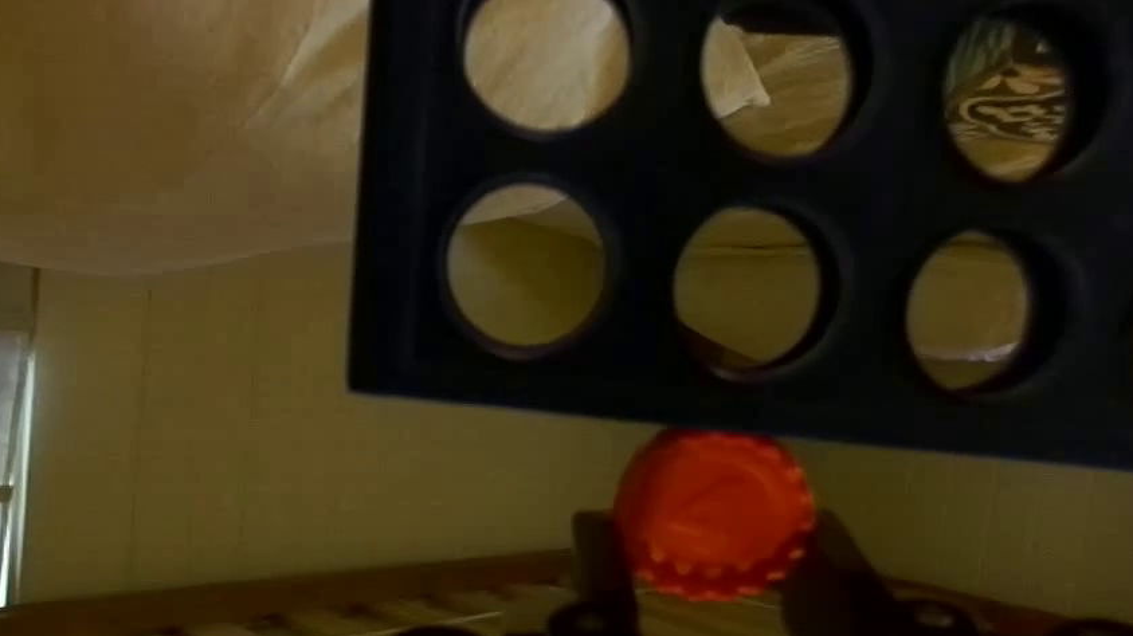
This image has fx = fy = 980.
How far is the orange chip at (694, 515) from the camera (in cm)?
15.9
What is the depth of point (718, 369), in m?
0.147
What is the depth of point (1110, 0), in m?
0.137
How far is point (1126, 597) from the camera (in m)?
1.523
